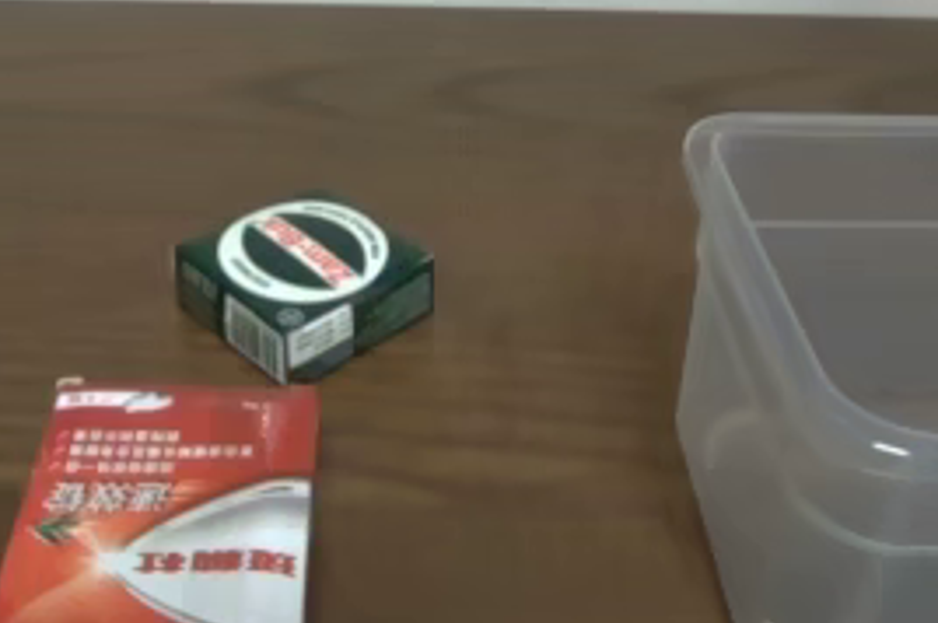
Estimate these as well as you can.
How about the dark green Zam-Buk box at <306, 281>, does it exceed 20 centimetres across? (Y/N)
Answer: N
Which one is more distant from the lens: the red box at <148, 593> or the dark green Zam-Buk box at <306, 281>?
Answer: The dark green Zam-Buk box, by depth.
